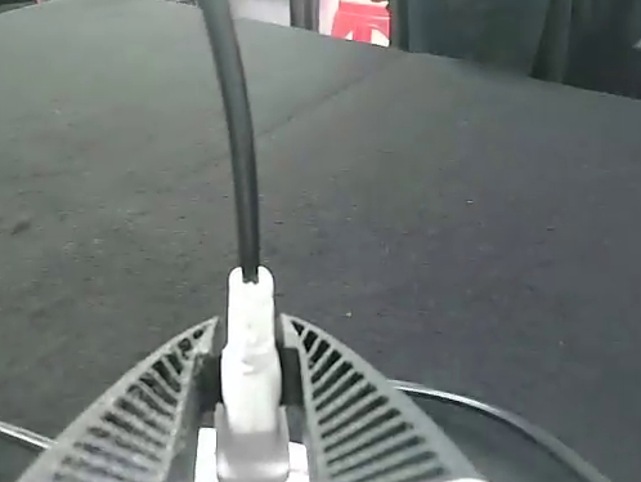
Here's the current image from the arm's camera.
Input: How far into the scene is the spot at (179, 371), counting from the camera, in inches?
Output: 4.3 inches
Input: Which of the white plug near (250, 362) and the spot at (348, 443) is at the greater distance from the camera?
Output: The white plug near (250, 362)
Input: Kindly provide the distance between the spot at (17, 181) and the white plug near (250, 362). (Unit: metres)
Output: 0.222 metres
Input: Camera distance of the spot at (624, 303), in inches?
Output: 9.0 inches
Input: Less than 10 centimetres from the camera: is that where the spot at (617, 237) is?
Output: No
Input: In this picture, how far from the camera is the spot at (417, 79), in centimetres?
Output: 38.6 centimetres
